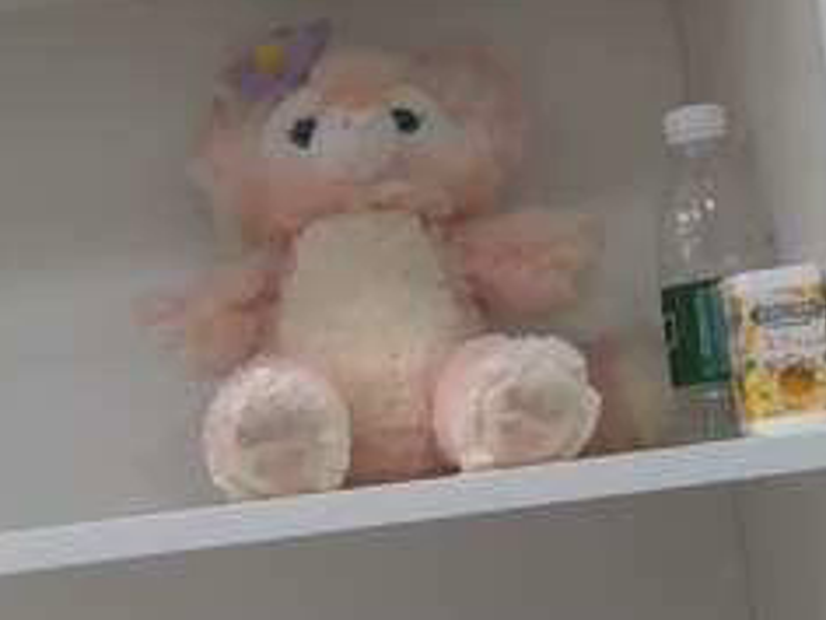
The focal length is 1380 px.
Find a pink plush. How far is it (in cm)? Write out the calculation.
Location: (358, 169)
Edge pixels: (220, 270), (581, 224)
Apparent size = √((581 − 220)² + (270 − 224)²) = 364 px
Physical size ≈ 19.8 cm
Depth = focal length × physical size / apparent size = 1380 × 19.8 / 364 = 75.1 cm
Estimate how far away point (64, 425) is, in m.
0.87
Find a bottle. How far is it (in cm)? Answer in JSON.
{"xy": [708, 232], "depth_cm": 72.5}
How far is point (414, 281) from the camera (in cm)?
73.5
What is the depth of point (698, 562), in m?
0.87
